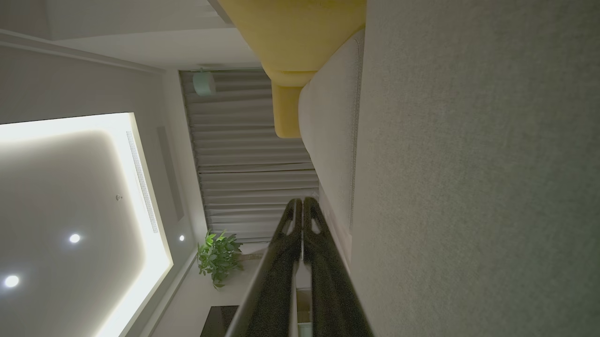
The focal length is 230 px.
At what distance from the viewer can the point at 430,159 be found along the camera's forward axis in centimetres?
17.9

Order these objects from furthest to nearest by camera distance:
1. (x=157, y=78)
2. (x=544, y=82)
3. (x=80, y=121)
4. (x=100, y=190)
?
(x=157, y=78) → (x=100, y=190) → (x=80, y=121) → (x=544, y=82)

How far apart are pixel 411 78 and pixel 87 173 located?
2922 millimetres

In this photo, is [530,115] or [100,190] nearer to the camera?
[530,115]

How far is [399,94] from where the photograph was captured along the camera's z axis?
0.730ft

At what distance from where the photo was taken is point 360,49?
0.517 meters

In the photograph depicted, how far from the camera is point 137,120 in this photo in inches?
112.07

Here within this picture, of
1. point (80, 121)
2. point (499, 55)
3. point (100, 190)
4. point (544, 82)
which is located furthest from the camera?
point (100, 190)

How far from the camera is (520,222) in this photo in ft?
0.371

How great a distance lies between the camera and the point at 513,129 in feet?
0.372

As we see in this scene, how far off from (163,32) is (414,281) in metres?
2.089

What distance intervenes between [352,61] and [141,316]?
11.628 ft

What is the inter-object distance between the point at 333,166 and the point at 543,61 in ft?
1.986

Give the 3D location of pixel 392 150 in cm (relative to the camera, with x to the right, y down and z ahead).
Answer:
(9.6, -3.9, 24.1)

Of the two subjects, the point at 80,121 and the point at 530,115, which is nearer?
the point at 530,115

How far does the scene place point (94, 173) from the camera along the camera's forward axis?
2255 mm

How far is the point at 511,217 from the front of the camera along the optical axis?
11.7 cm

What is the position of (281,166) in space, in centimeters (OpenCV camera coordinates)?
(-32.7, -34.7, 392.3)

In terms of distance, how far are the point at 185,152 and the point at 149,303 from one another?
2204mm

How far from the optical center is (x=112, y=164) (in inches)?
97.84

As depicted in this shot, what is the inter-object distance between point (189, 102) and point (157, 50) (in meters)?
1.504

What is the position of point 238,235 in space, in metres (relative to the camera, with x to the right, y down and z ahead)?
(-1.150, 0.908, 4.325)

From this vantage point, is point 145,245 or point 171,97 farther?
point 171,97
